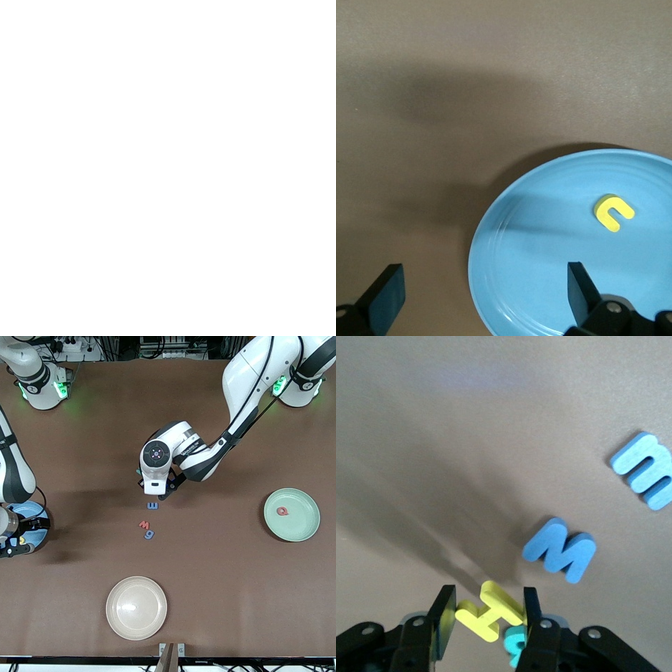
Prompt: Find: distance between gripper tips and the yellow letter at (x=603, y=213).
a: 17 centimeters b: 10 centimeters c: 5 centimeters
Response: b

